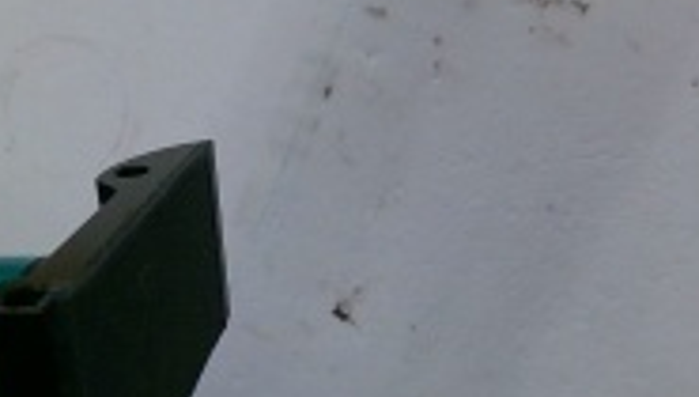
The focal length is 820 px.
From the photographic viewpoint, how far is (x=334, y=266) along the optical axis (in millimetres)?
286

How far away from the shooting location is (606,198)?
0.847ft

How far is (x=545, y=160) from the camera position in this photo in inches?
10.38

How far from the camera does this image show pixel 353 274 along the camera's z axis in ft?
0.93

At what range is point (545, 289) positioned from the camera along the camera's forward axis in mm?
265

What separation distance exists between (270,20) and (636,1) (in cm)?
12.5

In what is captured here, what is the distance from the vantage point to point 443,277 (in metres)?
0.28

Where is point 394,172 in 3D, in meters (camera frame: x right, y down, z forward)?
(0.016, -0.009, 0.279)

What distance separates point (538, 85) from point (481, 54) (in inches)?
0.85

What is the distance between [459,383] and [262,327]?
0.07 metres

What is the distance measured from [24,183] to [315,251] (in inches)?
4.57

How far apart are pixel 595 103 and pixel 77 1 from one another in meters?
0.19

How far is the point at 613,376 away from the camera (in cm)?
25.9

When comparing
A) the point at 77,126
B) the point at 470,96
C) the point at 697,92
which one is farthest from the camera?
the point at 77,126

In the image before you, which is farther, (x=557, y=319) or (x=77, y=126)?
(x=77, y=126)

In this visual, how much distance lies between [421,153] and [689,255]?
94 mm

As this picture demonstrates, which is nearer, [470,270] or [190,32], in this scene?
[470,270]

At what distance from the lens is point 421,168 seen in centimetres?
27.6

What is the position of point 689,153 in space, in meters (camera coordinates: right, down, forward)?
(0.108, -0.014, 0.250)

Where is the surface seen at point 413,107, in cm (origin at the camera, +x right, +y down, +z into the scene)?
(2.2, -3.1, 27.7)

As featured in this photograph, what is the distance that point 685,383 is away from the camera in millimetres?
252

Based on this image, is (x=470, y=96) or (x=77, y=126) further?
(x=77, y=126)

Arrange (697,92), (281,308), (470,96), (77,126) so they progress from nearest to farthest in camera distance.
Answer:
(697,92) → (470,96) → (281,308) → (77,126)
